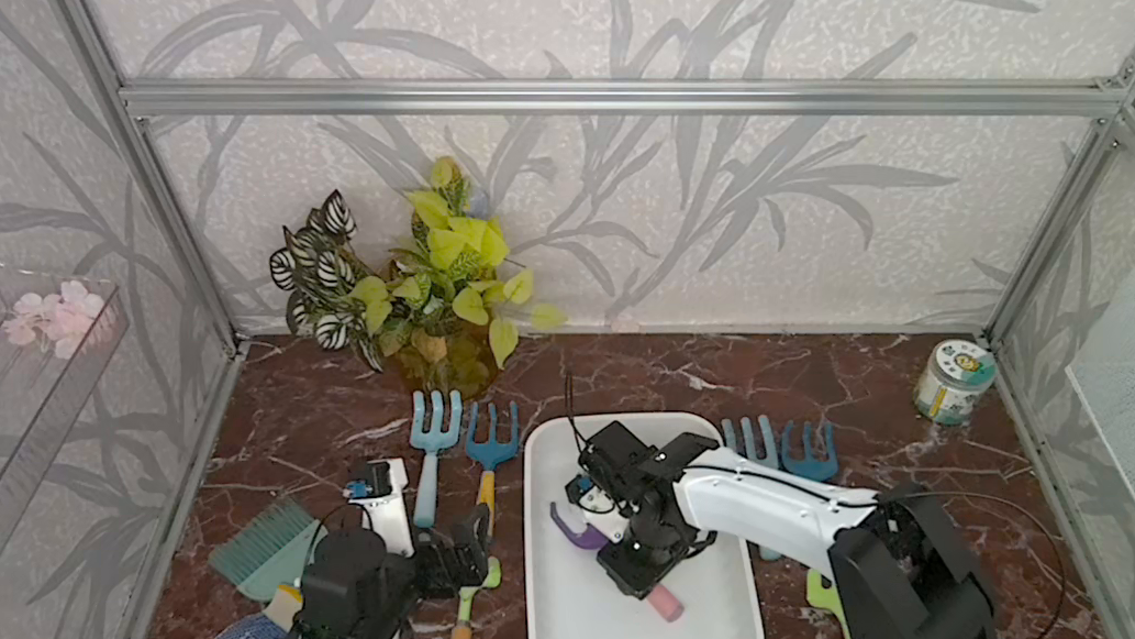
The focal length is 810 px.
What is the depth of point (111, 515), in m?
0.99
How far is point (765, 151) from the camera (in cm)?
104.8
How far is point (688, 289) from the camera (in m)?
1.22
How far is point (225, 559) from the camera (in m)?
0.97
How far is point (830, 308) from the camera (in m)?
1.25
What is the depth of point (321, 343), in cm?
100.3
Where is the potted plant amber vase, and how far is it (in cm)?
(437, 306), 102.5 cm
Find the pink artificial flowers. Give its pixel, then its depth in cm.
(62, 321), 78.1 cm
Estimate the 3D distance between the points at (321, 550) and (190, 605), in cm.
41.2
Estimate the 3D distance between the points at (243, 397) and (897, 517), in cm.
91.6
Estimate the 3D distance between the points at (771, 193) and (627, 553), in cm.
54.4
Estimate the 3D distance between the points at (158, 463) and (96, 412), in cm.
15.5
